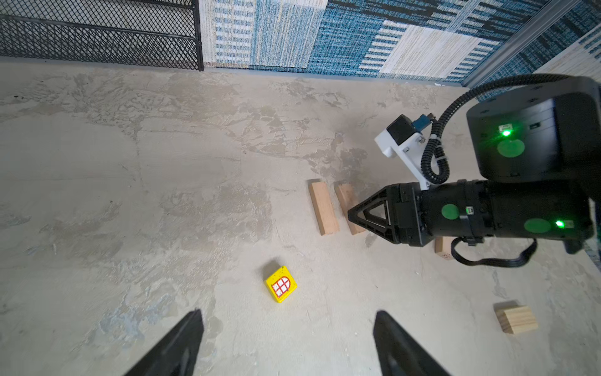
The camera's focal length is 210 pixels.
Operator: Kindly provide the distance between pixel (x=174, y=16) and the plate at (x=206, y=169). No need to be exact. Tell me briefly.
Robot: I'd need a view that shows the plate, and this one doesn't.
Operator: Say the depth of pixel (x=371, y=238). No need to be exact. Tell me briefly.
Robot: Roughly 33 cm from the viewpoint.
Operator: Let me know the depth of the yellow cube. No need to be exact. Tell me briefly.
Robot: That's 25 cm.
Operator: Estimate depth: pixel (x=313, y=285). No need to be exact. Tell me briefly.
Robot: Somewhere near 28 cm.
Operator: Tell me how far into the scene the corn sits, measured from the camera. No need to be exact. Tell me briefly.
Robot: I'd need a view that shows the corn, and this one doesn't.
